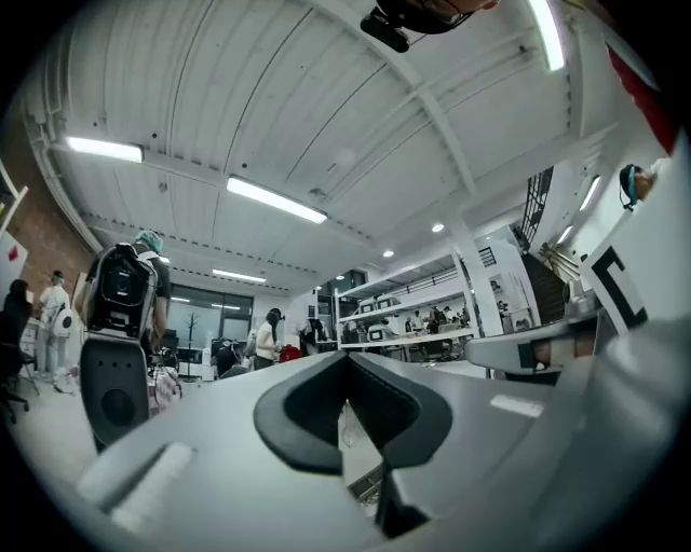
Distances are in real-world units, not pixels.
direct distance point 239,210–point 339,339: 2.59 m
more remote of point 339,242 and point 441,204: point 339,242
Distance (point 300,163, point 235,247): 2.32 m
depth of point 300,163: 1.63 m
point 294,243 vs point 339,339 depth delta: 0.51 m
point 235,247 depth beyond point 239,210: 0.84 m
